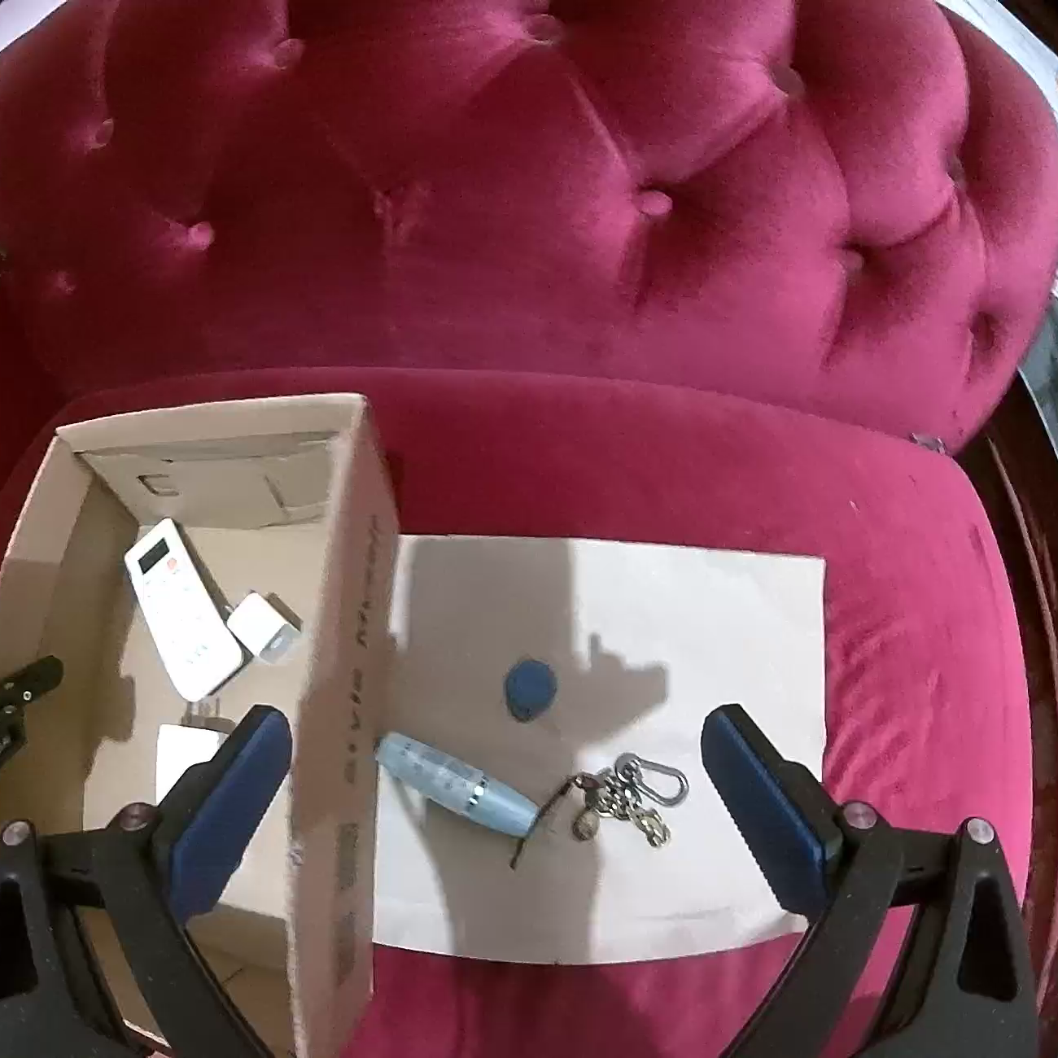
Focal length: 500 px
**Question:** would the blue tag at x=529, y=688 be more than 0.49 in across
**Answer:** yes

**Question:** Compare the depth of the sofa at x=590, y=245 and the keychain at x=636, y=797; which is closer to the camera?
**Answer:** the keychain

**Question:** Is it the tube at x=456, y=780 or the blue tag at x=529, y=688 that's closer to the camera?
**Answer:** the tube

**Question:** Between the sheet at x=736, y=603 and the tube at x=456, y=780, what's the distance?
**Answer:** around 7.5 in

